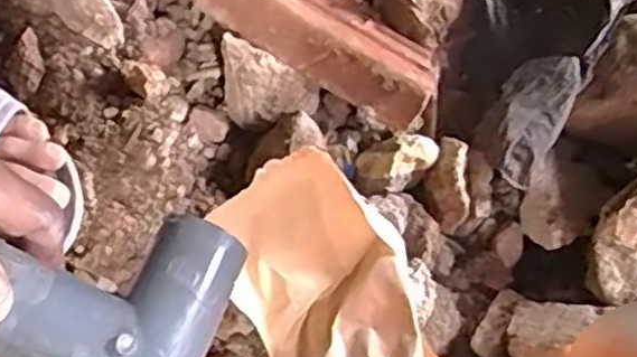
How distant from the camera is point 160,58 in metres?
0.493

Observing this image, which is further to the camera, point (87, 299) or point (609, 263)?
point (609, 263)

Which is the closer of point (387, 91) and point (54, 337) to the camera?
point (54, 337)

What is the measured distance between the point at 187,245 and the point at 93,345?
0.146ft

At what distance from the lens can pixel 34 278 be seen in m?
0.236

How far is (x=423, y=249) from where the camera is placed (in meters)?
0.466

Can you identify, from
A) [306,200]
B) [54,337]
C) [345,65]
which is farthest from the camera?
[345,65]

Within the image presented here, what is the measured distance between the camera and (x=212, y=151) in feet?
1.581

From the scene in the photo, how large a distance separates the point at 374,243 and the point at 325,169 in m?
0.049

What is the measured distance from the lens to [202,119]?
0.489 m

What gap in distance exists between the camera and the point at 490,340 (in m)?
0.461

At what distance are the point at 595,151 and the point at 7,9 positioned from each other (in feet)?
1.329

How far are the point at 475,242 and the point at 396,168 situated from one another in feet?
0.261

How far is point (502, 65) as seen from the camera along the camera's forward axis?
20.22 inches

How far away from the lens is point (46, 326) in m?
0.233

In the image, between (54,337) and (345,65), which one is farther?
(345,65)

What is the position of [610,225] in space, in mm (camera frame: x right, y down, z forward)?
(169, 27, 456)

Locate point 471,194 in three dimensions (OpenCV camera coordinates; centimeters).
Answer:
(9.4, 1.0, 48.2)

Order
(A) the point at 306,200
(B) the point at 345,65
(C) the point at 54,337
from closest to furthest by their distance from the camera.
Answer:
1. (C) the point at 54,337
2. (A) the point at 306,200
3. (B) the point at 345,65

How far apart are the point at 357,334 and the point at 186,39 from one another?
8.97 inches

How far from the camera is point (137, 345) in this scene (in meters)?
0.237

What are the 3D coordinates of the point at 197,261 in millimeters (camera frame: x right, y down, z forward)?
(-40, 27, 256)

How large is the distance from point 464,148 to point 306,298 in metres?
0.138
